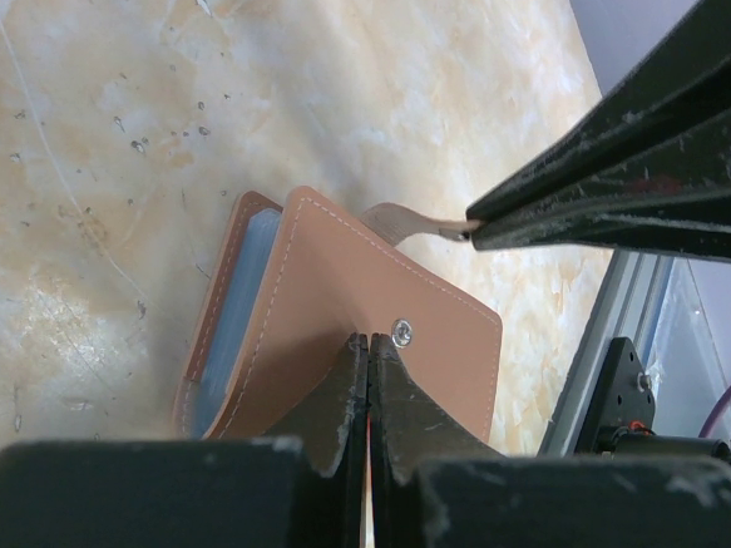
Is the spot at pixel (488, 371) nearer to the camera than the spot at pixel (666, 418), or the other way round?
The spot at pixel (488, 371)

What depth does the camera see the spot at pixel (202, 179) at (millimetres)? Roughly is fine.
About 154 mm

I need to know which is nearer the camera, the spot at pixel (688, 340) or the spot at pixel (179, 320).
The spot at pixel (179, 320)

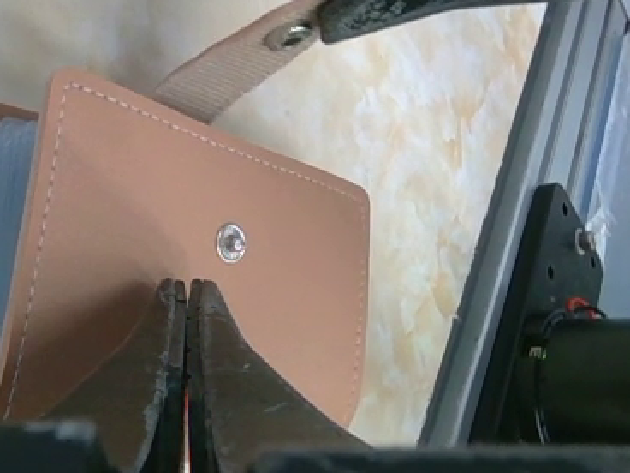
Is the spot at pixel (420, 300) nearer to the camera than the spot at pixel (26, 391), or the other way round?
The spot at pixel (26, 391)

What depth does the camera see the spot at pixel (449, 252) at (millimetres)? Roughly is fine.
About 310 mm

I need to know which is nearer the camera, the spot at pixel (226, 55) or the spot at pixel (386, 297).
The spot at pixel (226, 55)

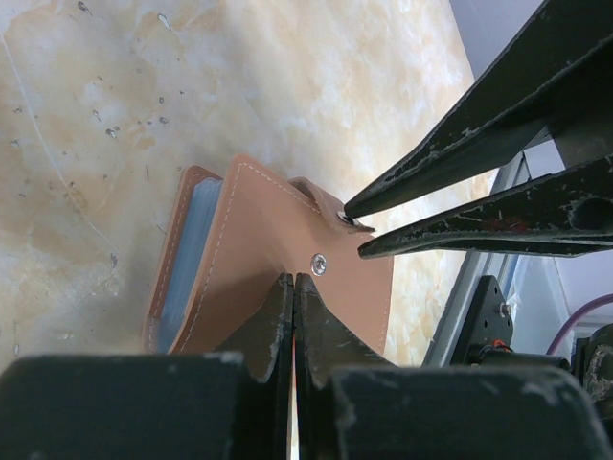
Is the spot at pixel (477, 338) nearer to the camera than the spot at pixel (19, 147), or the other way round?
The spot at pixel (19, 147)

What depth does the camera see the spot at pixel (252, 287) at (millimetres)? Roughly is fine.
About 140 mm

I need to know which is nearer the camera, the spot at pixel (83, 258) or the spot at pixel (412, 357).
The spot at pixel (83, 258)

